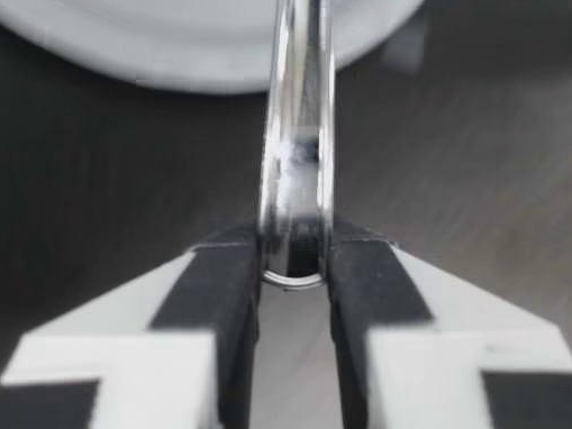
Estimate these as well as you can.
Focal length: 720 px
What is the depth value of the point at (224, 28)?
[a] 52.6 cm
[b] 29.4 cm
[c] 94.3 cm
[b]
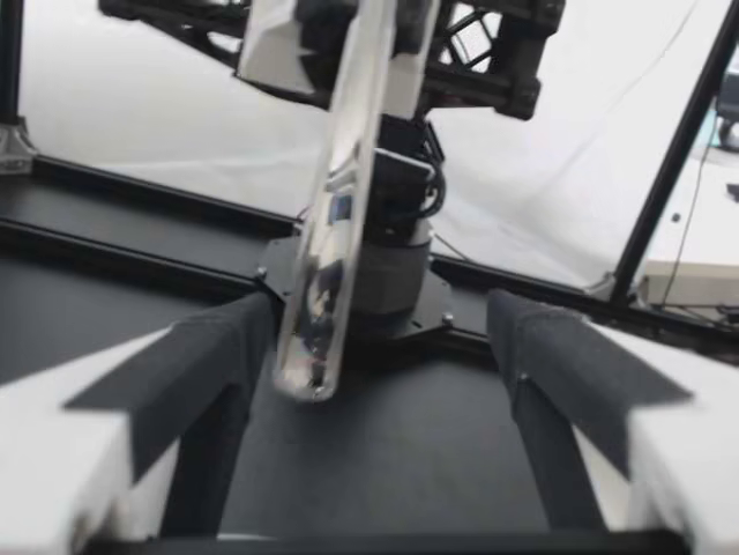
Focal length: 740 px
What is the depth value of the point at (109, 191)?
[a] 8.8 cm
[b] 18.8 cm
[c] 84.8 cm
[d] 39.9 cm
[c]
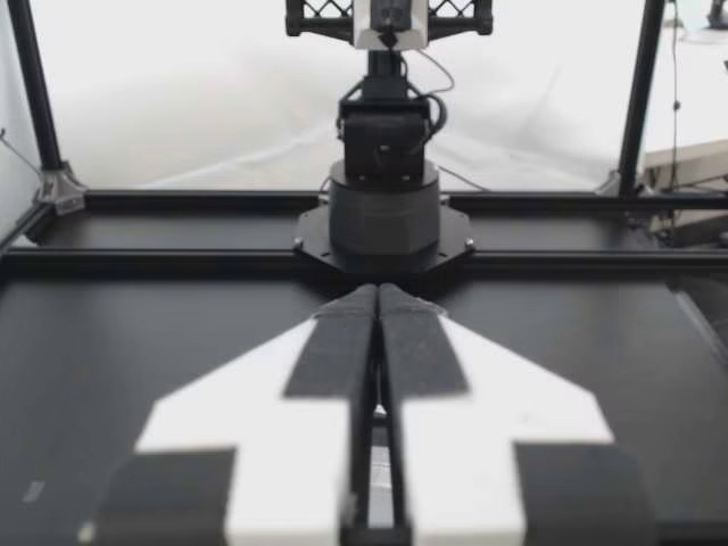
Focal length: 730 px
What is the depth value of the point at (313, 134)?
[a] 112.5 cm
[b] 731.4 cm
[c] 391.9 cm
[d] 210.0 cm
[a]
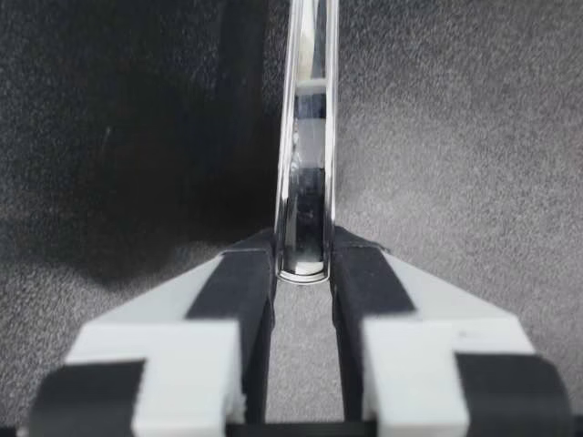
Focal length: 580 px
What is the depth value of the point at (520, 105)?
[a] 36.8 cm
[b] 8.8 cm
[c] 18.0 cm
[c]
